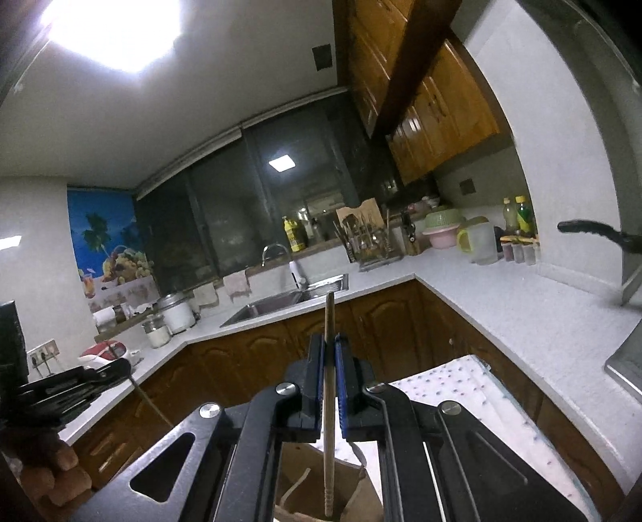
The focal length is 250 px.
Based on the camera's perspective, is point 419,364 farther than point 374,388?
Yes

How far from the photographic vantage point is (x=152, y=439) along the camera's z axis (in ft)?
2.590

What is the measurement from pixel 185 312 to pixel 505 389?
1919mm

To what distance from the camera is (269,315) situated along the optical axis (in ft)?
4.234

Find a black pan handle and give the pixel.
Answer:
(592,227)

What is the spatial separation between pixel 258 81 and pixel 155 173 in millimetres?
1366

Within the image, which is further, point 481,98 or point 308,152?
point 308,152

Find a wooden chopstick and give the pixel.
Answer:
[328,321]

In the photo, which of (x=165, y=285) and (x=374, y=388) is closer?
(x=374, y=388)

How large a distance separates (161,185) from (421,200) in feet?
7.741

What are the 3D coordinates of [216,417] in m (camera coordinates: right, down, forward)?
(-0.033, 0.043, 0.060)

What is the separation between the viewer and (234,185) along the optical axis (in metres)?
1.887

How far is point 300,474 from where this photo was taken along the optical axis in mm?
231

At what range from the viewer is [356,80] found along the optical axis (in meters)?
1.258

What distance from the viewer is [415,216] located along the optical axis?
159.0cm

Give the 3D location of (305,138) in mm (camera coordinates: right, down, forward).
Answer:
(-168, -1103, 1776)

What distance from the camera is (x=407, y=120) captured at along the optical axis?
1.103 m

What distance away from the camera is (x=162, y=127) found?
1.276 meters

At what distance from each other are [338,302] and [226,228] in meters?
1.275
